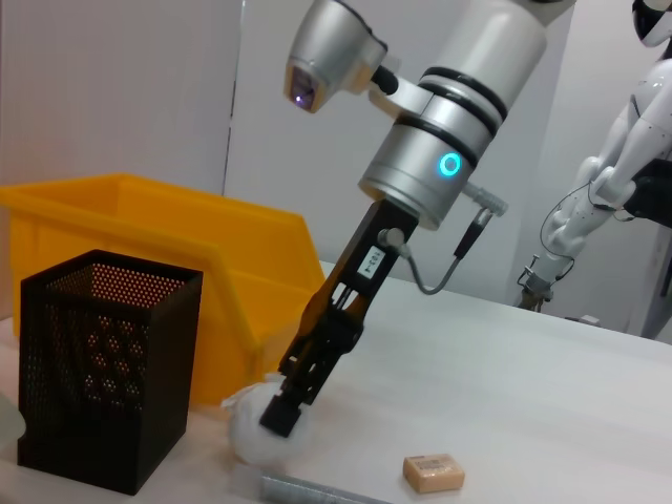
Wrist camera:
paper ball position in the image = [247, 435]
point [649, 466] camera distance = 46.5 cm
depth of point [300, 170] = 86.5 cm
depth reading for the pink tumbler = not in frame
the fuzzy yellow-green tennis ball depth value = not in this picture
